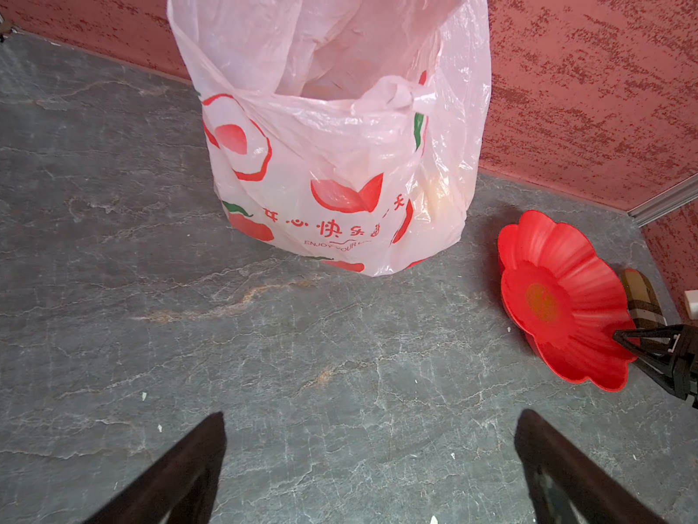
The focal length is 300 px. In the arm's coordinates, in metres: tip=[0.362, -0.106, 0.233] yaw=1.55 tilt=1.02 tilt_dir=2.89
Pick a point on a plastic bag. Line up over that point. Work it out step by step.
Plastic bag: at (309, 177)
Going straight down, the gripper lands at: (288, 433)
Error right in the image ≈ -0.026 m, ignoring height (the point only appears right of the landing spot because of the viewpoint)
Error up in the image ≈ 0.138 m
Image right, in the arm's axes = (cos(yaw), sin(yaw)) = (cos(1.55), sin(1.55)) = (0.021, 1.000)
Image up, in the arm's axes = (-sin(yaw), cos(yaw)) = (-1.000, 0.021)
Move = error right × image right + error up × image up = -0.026 × (0.021, 1.000) + 0.138 × (-1.000, 0.021) = (-0.139, -0.023) m
New position = tip + move = (0.362, -0.106) + (-0.139, -0.023) = (0.223, -0.129) m
Length of the move = √((-0.139)² + (-0.023)²) = 0.141 m
Already lined up (within 0.02 m)? 0.141 ≥ 0.02, so no
